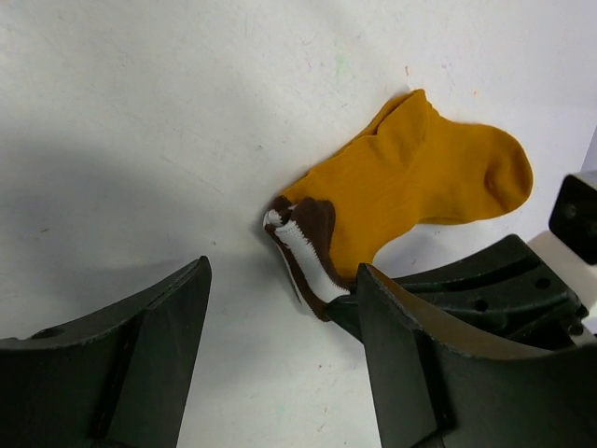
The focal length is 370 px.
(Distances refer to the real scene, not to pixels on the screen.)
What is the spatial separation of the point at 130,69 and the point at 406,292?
4.64 inches

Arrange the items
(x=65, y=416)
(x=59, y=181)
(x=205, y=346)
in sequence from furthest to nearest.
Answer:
(x=205, y=346), (x=59, y=181), (x=65, y=416)

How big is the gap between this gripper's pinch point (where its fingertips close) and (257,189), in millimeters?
45

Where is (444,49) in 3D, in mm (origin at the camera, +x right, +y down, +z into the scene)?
(104, -124, 254)

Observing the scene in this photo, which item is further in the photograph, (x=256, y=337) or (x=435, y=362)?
(x=256, y=337)

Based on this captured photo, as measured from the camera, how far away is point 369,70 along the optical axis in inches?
8.16

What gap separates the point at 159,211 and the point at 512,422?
0.429ft

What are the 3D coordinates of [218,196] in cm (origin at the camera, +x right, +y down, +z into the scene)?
(-3.4, -1.3, 16.1)

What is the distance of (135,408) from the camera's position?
8.3 cm

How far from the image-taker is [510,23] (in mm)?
315

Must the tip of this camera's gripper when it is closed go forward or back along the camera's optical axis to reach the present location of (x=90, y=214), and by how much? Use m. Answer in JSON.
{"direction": "back", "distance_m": 0.022}

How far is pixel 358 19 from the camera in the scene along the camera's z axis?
0.191 meters

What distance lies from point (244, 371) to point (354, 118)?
0.153 m

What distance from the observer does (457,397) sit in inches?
2.34

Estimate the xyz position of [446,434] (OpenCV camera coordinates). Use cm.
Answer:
(2.8, 4.0, 6.9)

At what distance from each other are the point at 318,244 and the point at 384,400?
86 mm

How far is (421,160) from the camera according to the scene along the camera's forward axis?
0.254m

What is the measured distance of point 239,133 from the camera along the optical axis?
160 mm

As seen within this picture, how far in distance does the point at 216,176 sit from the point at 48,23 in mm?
75

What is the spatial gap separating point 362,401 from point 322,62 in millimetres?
256

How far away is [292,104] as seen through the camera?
0.577 ft

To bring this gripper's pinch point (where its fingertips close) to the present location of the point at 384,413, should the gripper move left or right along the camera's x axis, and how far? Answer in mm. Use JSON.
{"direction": "right", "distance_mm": 31}

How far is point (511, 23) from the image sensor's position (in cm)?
31.7

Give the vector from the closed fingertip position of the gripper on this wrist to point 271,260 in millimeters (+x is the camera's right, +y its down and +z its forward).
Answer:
(-7, 0, 42)

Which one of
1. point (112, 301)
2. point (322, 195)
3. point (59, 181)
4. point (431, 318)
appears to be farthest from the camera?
point (322, 195)

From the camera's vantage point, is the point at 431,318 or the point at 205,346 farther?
the point at 205,346

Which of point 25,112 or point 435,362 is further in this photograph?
point 25,112
